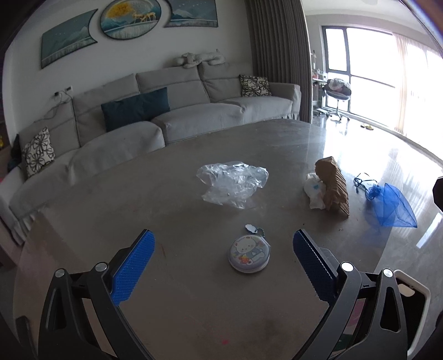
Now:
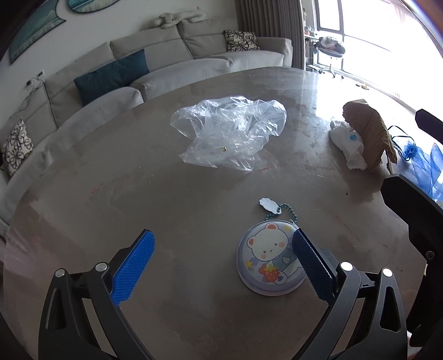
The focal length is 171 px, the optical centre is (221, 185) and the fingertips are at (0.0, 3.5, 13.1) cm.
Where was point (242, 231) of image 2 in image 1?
[233, 240]
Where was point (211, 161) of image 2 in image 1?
[220, 201]
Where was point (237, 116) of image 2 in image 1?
[237, 175]
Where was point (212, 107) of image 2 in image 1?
[223, 169]
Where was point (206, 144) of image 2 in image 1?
[218, 190]
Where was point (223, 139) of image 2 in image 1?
[228, 188]
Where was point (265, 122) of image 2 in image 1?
[253, 180]
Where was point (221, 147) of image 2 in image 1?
[226, 193]
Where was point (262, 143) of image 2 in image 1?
[252, 192]
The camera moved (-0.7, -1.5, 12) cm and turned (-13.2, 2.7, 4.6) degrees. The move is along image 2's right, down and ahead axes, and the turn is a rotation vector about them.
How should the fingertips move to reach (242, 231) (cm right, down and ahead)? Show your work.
Same point in image 1: (233, 240)
Lens distortion: too large to triangulate
Depth by eye ≈ 13.7 cm
Right of the camera = (x - centre x) · depth / focal length = (242 - 221) · 13.7 / 171 = 1.7 cm
Down from the camera = (y - centre y) · depth / focal length = (231 - 185) · 13.7 / 171 = 3.7 cm
From the fingertips = (right, down, depth) - fingertips = (1.7, 3.7, 13.7) - (0.0, 3.5, 13.1) = (1.7, 0.2, 0.6) cm
Between the fingers? maybe
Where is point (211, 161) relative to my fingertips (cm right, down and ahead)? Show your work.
Same point in image 1: (220, 201)
Lens distortion: small
With the camera's turn undone = (220, 201) rotated by (13.2, -2.7, -4.6) degrees = (212, 162)
Disparity in x = 212 - 211 = 1 px, too small to triangulate
Depth by eye ≈ 16.4 cm
Right of the camera = (x - centre x) · depth / focal length = (211 - 221) · 16.4 / 171 = -1.0 cm
Down from the camera = (y - centre y) · depth / focal length = (161 - 185) · 16.4 / 171 = -2.3 cm
From the fingertips = (right, down, depth) - fingertips = (-1.0, -2.3, 16.4) - (0.0, 3.5, 13.1) = (-1.0, -5.8, 3.3) cm
Between the fingers? no
